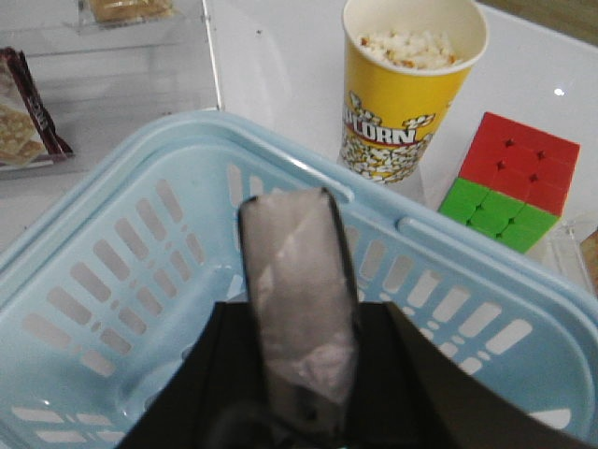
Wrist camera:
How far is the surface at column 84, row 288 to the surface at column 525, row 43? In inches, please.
24.4 inches
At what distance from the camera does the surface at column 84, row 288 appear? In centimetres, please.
29.5 centimetres
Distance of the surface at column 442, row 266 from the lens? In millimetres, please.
272 millimetres
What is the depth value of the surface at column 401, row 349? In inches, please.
3.8 inches
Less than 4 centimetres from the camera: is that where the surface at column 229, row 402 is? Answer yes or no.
no
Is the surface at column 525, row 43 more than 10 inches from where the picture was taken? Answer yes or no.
yes
